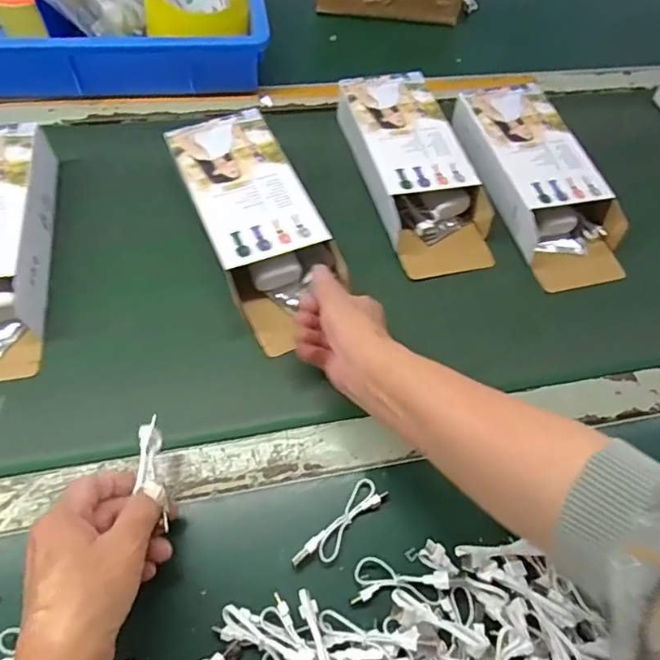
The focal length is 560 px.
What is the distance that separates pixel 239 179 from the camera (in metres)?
0.53

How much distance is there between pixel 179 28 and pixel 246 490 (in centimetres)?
57.5

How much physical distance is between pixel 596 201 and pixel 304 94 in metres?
0.36

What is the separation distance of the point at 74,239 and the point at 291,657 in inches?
15.81

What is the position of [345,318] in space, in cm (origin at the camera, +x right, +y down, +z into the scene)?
(1.2, -0.8, 40.7)

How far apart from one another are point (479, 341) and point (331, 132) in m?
0.37

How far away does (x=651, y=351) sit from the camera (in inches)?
29.88

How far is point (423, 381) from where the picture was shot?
36.4cm

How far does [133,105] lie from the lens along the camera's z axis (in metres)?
0.65

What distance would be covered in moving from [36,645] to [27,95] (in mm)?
588

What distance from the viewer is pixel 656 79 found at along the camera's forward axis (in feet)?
2.28

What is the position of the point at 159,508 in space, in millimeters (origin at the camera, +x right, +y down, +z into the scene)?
(-107, 113, 362)

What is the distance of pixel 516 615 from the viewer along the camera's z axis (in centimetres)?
36.6

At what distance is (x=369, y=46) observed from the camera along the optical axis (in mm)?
788

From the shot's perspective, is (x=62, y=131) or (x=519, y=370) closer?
(x=62, y=131)

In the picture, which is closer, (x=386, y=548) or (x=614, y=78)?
(x=386, y=548)

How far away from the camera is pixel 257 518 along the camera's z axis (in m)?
0.41

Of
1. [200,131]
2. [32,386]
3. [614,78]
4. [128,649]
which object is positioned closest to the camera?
[128,649]

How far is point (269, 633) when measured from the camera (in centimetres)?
35.6

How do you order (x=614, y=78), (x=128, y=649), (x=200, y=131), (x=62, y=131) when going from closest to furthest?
(x=128, y=649) → (x=200, y=131) → (x=62, y=131) → (x=614, y=78)

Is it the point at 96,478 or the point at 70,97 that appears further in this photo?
the point at 70,97

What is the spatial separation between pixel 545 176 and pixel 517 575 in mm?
377

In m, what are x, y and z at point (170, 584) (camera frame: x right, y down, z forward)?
(-0.107, 0.172, 0.388)
